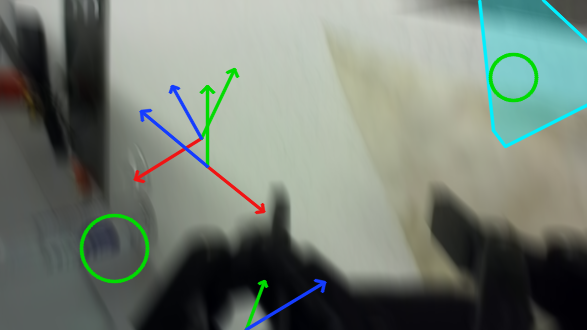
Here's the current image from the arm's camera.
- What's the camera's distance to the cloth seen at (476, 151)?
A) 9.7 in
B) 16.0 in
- A
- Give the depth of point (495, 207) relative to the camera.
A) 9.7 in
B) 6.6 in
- A
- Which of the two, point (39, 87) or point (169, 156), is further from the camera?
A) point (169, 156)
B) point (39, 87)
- B
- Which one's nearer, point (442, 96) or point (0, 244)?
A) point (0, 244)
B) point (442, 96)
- B
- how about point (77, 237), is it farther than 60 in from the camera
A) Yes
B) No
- B
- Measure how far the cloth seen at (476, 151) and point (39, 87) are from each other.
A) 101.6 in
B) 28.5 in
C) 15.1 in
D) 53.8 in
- D
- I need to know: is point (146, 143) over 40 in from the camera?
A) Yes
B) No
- B
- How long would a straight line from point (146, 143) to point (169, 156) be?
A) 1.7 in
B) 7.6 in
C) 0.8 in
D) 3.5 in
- D
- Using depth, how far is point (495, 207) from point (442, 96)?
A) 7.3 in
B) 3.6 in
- B
